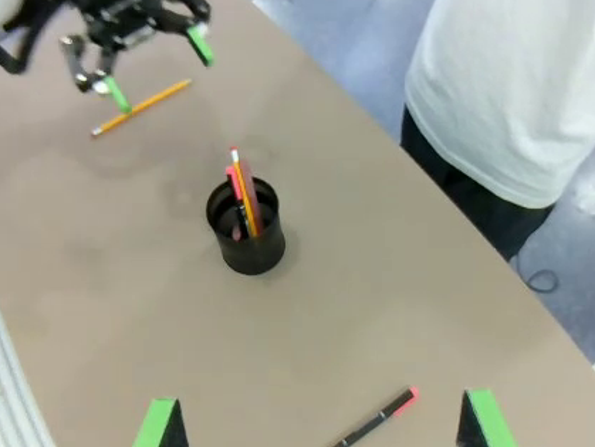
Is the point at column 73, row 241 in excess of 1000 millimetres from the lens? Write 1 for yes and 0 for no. 0
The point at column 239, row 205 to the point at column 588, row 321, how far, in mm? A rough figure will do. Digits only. 1404
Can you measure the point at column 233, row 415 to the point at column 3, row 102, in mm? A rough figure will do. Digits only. 692
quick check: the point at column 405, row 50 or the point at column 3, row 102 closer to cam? point at column 3, row 102
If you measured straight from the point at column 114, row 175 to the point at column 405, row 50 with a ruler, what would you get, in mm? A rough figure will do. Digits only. 1717
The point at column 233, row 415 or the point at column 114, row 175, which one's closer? point at column 233, row 415
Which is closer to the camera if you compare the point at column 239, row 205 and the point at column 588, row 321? point at column 239, row 205
